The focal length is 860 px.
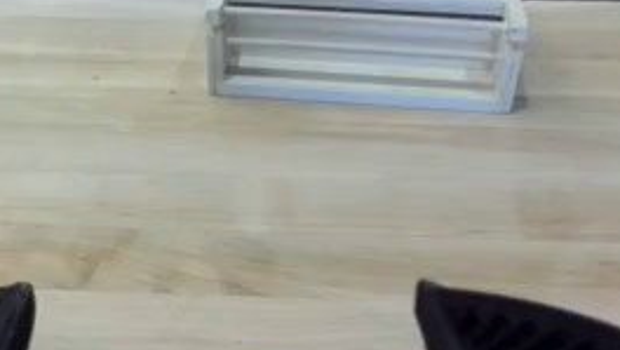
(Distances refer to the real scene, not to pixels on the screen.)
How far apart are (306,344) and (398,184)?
0.421ft

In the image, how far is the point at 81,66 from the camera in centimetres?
55.7

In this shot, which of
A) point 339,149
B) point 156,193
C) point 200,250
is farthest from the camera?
point 339,149

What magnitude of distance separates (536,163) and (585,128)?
0.05m

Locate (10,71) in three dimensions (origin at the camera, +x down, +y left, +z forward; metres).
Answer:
(-0.068, 0.195, 0.547)

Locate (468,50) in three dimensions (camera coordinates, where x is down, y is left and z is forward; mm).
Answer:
(-74, -93, 533)

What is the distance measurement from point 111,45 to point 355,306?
0.28 meters

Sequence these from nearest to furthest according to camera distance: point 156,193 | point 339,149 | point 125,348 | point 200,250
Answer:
1. point 125,348
2. point 200,250
3. point 156,193
4. point 339,149

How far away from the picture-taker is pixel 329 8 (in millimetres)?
536

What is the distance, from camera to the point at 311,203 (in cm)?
45.6

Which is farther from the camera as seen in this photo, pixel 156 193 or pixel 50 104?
pixel 50 104

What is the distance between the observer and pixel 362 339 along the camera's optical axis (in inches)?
15.03

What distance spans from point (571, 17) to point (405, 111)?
0.593ft

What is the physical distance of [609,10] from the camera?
652mm

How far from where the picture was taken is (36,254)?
411mm

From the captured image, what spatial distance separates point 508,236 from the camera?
44.4 centimetres

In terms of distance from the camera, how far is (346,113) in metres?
0.53

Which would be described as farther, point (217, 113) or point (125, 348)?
point (217, 113)

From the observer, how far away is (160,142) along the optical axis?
49.3 centimetres

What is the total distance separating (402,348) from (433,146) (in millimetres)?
158

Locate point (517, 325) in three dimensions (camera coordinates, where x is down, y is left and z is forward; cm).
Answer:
(2.7, -3.7, 15.9)

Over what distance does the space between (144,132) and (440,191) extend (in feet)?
0.57

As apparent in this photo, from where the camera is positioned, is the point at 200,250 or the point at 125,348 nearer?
the point at 125,348
